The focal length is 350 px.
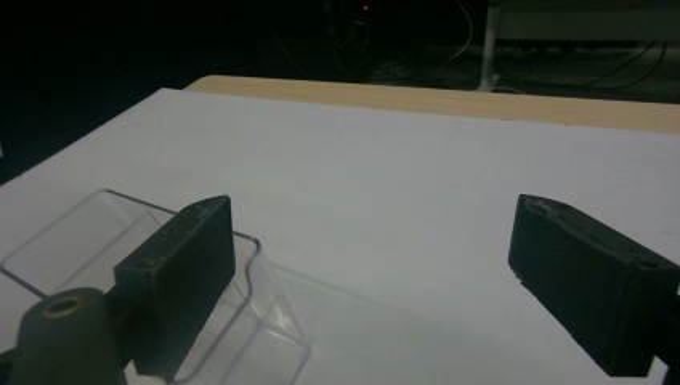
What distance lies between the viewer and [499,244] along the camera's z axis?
244mm

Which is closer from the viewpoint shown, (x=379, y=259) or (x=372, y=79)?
(x=379, y=259)

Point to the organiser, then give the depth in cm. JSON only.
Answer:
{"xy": [87, 241], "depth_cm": 33.7}

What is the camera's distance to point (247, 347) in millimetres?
222

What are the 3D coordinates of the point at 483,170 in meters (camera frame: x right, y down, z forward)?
(0.126, -0.019, 0.302)

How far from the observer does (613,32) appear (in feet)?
4.174

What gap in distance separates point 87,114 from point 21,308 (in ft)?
2.422

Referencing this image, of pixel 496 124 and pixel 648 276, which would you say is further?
pixel 496 124

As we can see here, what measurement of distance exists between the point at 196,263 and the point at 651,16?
5.586 ft

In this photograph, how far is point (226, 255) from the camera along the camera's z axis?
0.296 feet

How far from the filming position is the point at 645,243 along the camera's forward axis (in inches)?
8.86

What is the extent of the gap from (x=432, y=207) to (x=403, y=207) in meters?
0.023

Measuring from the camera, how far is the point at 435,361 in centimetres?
19.6

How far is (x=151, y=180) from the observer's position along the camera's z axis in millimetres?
394

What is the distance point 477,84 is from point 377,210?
5.075 ft

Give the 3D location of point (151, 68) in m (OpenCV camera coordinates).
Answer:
(-0.551, -0.369, 1.019)

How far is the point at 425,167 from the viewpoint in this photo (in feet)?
1.042

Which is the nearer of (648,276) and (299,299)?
(648,276)
